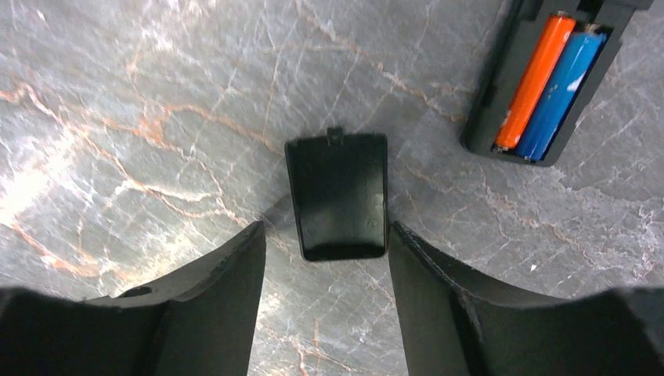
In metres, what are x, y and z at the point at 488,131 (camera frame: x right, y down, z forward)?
(0.056, -0.020, 0.120)

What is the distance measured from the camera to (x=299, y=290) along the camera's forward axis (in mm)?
170

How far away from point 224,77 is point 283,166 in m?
0.040

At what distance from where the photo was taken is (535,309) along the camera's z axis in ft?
0.141

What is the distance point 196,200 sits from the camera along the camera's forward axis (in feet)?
0.479

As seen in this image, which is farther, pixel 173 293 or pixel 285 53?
pixel 285 53

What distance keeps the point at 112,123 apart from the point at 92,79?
1.7 centimetres

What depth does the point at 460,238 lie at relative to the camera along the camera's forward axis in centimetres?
15.5

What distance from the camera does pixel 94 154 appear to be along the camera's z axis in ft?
0.448

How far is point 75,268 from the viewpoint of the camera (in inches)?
6.47

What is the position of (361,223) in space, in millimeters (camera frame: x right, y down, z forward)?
(13, 15, 146)

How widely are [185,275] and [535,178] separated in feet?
0.448

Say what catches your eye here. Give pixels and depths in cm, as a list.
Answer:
- small black cover (338, 197): 14.1 cm

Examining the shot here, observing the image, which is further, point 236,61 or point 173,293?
point 236,61

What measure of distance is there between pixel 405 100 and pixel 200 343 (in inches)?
4.00

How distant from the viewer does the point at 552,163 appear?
0.127 metres

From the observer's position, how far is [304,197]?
140 millimetres

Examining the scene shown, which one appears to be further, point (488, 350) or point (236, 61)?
point (236, 61)
